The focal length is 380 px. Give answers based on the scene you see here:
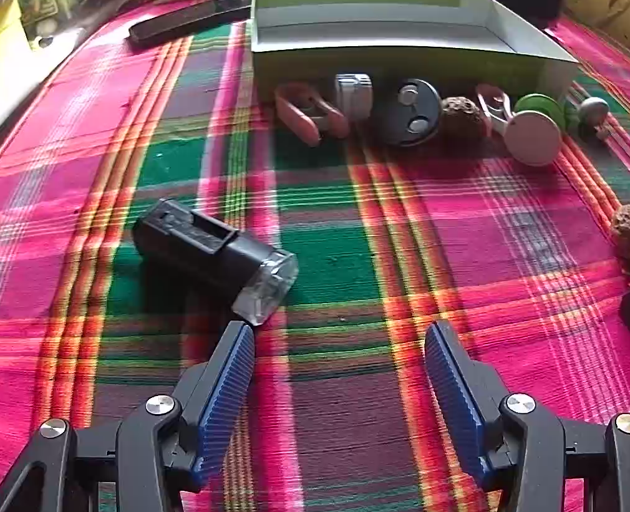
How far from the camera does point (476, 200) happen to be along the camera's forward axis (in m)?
0.174

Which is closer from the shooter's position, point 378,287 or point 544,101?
point 378,287

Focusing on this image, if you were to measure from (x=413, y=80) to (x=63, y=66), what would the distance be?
0.349m

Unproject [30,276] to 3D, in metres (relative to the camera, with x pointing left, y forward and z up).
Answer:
(0.141, 0.152, -0.013)

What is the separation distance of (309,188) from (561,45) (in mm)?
370

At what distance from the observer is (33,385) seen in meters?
0.120

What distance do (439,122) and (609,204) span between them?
112mm

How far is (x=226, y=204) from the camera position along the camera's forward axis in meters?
0.176

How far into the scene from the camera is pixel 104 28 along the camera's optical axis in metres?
0.372

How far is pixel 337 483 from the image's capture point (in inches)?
4.11

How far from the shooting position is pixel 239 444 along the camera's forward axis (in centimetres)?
11.3

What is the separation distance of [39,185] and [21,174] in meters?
0.029

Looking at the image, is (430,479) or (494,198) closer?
(430,479)

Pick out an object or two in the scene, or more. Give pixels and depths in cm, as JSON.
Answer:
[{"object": "black flashlight", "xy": [217, 259], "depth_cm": 13.6}]

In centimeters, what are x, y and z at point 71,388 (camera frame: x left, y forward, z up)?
(9.4, 12.1, -5.2)

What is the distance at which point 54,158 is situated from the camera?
0.206 meters

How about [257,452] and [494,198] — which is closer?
[257,452]

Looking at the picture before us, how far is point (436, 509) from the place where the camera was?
3.80 inches
